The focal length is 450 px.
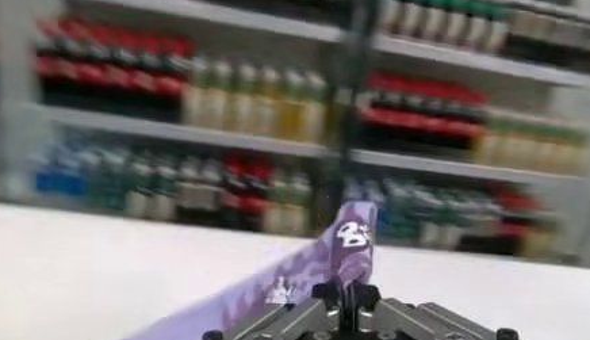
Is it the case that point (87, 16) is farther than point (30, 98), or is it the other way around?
point (87, 16)

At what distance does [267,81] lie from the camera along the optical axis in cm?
135.7

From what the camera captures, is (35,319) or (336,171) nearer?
(35,319)

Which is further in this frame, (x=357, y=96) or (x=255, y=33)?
(x=255, y=33)

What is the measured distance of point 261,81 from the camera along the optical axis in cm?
136.0

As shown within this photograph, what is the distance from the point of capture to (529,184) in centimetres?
176.7

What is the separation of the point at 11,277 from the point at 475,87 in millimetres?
1688

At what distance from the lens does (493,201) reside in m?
1.610

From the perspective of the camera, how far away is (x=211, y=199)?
4.660 ft

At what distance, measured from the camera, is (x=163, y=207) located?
55.47 inches

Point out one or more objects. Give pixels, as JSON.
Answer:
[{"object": "fabric", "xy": [352, 232]}]

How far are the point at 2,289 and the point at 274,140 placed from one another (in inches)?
38.90

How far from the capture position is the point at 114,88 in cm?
129.9

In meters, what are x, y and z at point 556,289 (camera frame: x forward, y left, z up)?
(0.625, -0.385, -0.175)

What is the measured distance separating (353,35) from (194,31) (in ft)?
2.037

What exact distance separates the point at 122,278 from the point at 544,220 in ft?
5.112

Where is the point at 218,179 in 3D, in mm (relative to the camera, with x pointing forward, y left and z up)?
(1424, 240, -31)

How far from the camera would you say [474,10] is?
1358 millimetres
